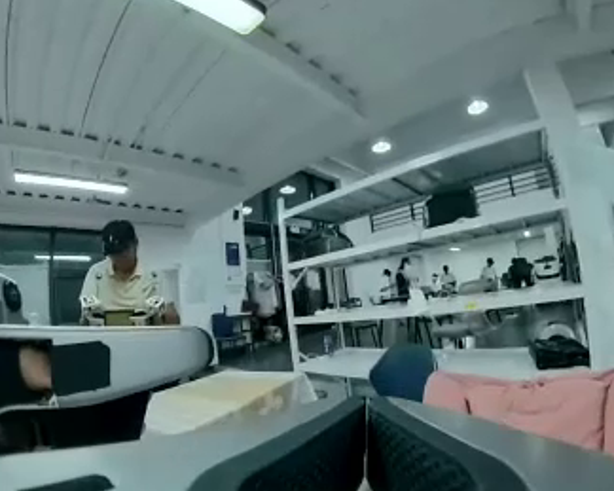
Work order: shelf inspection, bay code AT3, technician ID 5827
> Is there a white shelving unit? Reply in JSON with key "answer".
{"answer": "yes"}
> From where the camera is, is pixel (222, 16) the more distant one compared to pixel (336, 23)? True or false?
false
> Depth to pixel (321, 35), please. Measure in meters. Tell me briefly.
I'd say 1.73 m.
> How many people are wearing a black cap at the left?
One
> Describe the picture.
A wide-angle view of an indoor workspace with a person in a cap standing at the left, a white shelving unit on the right, and several people in the background.
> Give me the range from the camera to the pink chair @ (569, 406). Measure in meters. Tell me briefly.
0.44 m or so.
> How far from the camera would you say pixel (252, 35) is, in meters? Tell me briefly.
Estimated at 1.60 m.
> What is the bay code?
AT3
